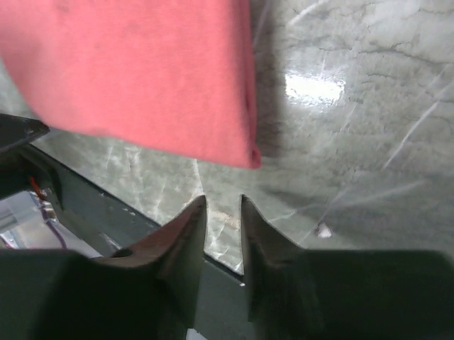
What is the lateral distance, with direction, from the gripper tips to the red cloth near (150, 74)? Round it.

0.04 m left

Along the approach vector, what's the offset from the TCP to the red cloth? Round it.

0.05 m

